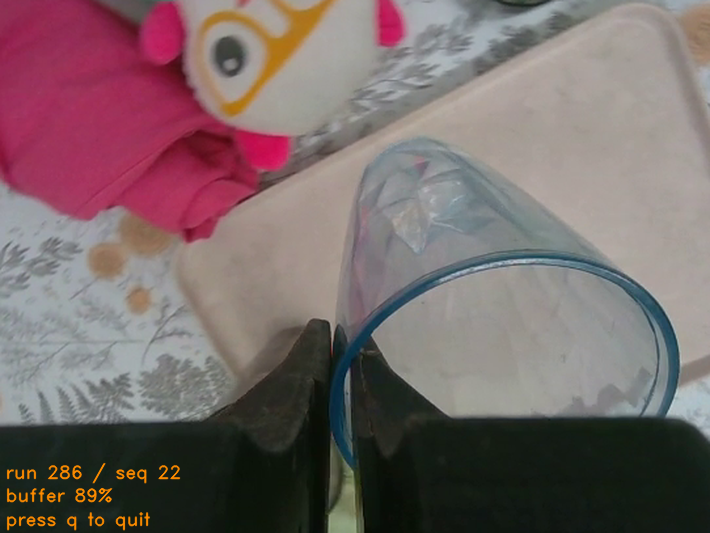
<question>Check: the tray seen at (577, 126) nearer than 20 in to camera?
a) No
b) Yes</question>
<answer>b</answer>
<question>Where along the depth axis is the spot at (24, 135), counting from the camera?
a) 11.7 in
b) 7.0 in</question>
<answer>a</answer>
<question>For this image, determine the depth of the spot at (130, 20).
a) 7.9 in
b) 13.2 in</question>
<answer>b</answer>
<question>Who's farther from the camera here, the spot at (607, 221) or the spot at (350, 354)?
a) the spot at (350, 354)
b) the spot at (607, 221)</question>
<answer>b</answer>
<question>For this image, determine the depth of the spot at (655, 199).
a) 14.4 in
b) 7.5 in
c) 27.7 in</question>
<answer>a</answer>
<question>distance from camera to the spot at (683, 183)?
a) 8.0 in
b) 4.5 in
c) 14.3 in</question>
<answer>c</answer>
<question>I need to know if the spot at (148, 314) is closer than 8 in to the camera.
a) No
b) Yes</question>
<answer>a</answer>
